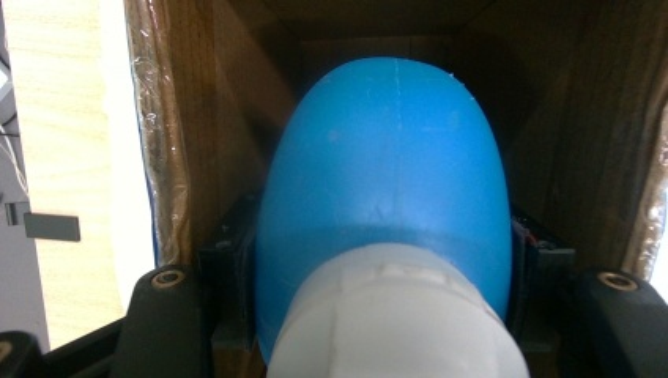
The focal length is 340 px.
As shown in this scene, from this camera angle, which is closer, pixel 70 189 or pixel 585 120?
pixel 585 120

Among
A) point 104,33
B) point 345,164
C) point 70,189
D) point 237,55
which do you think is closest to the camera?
point 345,164

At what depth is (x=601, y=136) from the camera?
0.263 feet

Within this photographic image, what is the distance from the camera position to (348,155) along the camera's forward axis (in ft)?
0.222

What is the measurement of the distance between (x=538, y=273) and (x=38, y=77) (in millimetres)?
330

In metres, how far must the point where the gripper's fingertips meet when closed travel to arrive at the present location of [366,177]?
0.048

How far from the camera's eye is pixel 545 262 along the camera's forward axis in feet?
0.223

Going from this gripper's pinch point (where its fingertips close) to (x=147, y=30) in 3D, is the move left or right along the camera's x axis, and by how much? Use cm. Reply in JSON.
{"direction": "left", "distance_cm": 4.5}

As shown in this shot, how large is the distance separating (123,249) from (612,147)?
1.003 ft

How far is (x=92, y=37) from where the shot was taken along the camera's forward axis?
0.781 feet

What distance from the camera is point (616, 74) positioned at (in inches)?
2.97

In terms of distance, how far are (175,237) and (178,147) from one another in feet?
0.064

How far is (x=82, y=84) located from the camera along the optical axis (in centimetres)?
24.6

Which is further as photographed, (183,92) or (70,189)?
(70,189)

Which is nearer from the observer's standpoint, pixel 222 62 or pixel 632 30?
pixel 632 30

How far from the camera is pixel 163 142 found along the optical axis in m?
0.072

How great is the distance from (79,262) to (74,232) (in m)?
0.027

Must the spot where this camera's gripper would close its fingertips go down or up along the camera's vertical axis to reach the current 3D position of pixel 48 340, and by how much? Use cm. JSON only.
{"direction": "down", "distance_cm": 12.9}

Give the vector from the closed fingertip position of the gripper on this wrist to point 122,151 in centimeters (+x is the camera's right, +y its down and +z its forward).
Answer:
(-16.4, -3.5, 13.4)

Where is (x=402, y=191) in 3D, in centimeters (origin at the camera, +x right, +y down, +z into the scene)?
(1.3, 0.0, 6.6)

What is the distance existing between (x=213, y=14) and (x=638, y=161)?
103 millimetres

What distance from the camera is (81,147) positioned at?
0.258 meters

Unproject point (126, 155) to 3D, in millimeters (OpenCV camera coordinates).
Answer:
(-151, -25, 247)

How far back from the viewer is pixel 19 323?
30.5 cm

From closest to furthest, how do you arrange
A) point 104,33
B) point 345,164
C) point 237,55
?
point 345,164 → point 237,55 → point 104,33

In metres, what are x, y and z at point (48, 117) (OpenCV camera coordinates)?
(-0.215, -0.054, 0.255)

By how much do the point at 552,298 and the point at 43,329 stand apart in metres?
0.398
